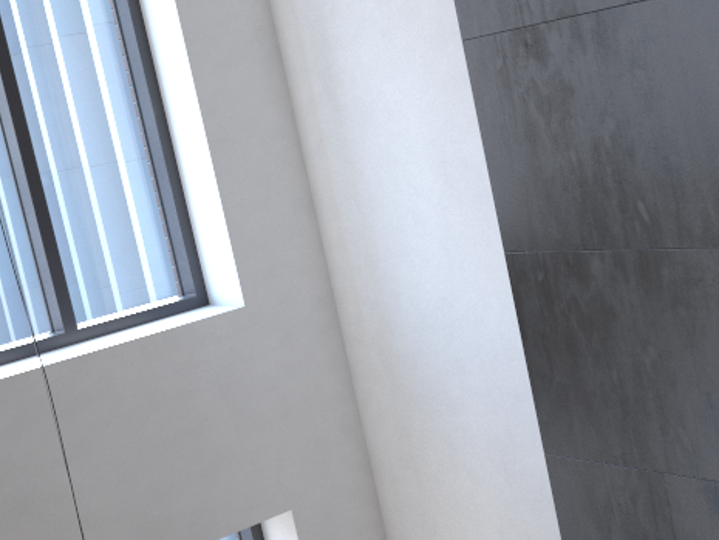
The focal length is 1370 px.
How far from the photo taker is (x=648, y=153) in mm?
4004

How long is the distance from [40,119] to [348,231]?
141 centimetres

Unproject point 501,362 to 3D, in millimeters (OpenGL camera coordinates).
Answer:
(565, -369, -5431)

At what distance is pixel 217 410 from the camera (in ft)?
20.0

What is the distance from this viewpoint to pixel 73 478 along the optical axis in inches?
226

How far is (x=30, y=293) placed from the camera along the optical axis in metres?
6.14

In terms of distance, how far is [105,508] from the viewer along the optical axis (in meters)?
5.82

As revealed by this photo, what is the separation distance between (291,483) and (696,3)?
10.9 feet

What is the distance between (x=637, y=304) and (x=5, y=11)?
128 inches

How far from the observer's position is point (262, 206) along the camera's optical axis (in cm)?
620

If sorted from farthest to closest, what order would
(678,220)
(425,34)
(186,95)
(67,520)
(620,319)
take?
1. (186,95)
2. (67,520)
3. (425,34)
4. (620,319)
5. (678,220)

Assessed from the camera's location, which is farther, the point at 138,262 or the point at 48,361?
the point at 138,262

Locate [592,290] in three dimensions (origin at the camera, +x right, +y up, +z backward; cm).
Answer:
(75, -7, -437)

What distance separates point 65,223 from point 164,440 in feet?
3.49

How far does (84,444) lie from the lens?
18.9ft

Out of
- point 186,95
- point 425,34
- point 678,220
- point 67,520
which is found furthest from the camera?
point 186,95

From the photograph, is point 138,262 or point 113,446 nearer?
point 113,446

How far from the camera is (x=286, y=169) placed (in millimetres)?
6268

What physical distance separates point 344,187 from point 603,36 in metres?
2.22

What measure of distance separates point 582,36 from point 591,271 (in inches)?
29.8

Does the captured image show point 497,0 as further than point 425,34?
No

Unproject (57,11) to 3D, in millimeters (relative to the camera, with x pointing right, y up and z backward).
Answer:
(-1305, 1130, -6202)

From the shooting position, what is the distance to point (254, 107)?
20.3ft
